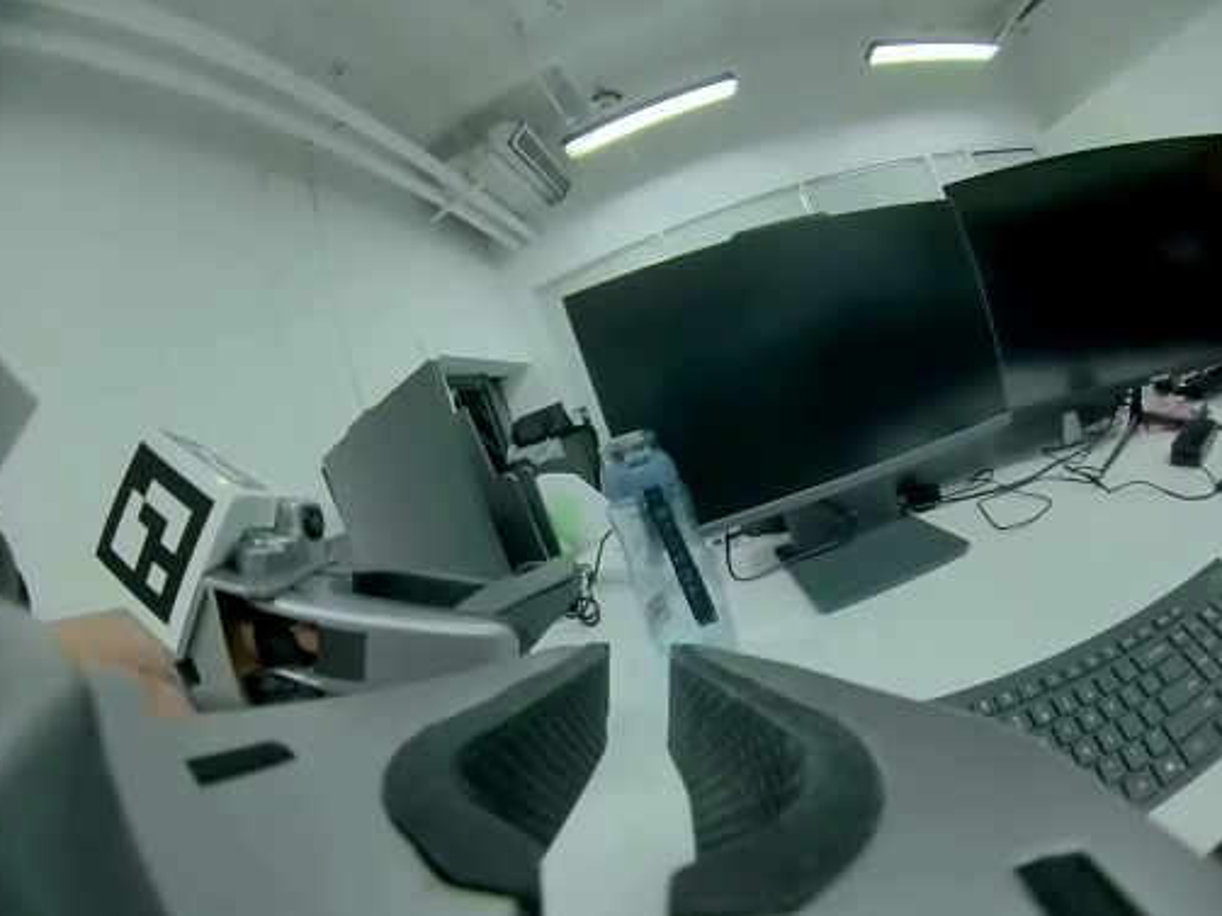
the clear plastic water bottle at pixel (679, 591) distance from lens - 0.317 m
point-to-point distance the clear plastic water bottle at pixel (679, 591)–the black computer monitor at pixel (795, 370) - 0.274 m
